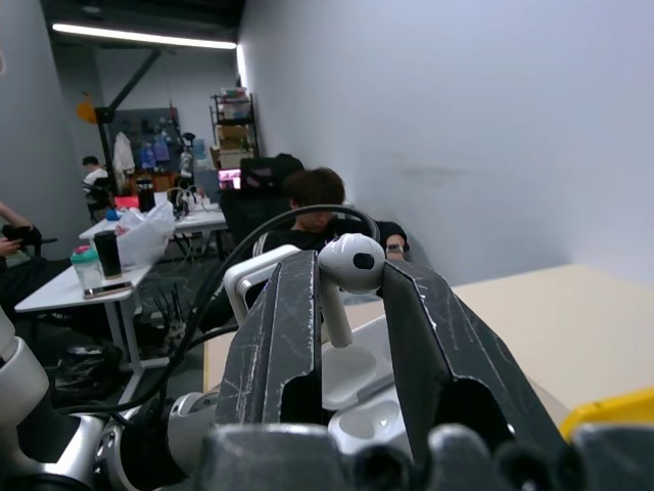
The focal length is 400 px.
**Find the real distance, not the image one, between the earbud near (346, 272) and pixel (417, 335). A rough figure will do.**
about 3 centimeters

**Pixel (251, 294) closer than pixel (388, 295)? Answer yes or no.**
no

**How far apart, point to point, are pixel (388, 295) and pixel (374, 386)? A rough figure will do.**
about 11 centimeters

